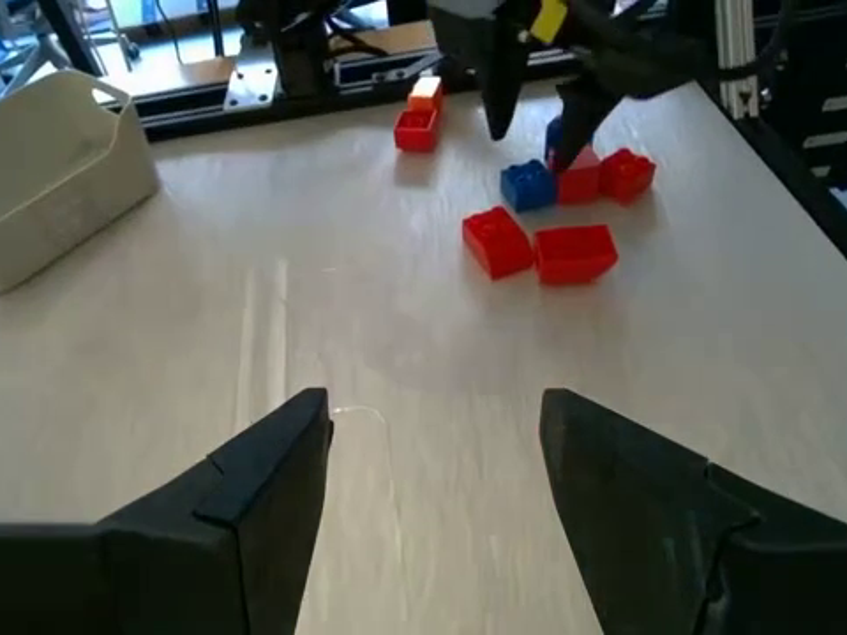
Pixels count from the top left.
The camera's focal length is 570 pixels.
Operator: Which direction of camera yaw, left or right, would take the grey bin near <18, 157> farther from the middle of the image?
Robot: right
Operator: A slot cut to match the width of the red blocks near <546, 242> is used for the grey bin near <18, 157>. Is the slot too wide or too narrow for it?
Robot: too narrow
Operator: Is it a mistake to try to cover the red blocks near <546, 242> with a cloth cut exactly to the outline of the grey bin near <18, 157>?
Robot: no
